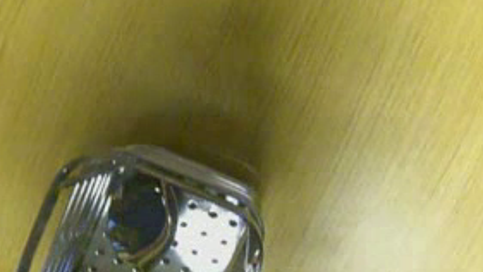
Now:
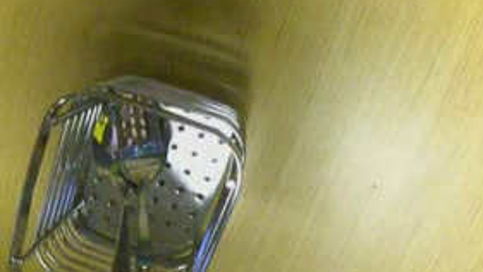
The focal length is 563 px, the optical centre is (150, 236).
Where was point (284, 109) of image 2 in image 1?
[300, 192]
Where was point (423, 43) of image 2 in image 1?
[449, 126]
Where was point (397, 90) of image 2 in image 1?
[419, 174]
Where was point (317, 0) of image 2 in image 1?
[344, 76]
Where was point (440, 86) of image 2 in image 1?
[463, 172]
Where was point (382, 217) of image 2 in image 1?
out of view
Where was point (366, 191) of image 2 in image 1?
out of view
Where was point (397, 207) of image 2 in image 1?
out of view
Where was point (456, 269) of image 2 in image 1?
out of view
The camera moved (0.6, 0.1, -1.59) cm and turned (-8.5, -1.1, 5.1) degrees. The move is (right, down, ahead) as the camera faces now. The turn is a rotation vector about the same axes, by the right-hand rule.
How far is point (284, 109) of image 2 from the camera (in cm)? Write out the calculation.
In image 1: (300, 192)
Lens distortion: too large to triangulate
Depth by eye ≈ 27.3 cm
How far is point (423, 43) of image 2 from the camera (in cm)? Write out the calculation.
In image 1: (449, 126)
Lens distortion: too large to triangulate
Depth by eye ≈ 24.6 cm
